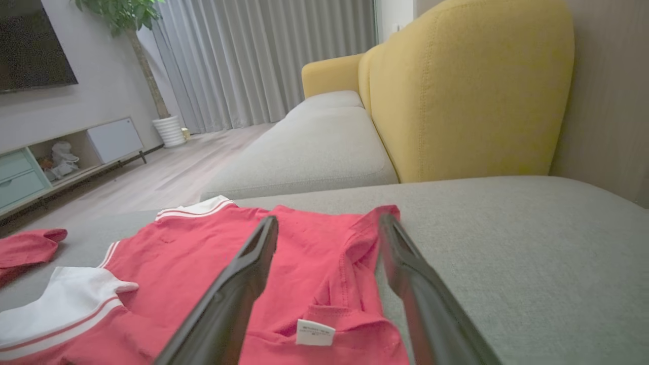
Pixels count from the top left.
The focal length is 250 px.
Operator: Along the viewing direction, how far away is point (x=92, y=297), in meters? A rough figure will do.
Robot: 0.26 m
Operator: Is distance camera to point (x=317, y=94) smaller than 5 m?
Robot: yep
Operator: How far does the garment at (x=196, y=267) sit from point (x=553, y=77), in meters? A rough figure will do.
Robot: 0.68 m
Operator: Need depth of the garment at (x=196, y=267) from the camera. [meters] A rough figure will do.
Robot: 0.31 m
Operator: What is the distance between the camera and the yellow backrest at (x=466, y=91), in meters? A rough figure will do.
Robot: 0.47 m
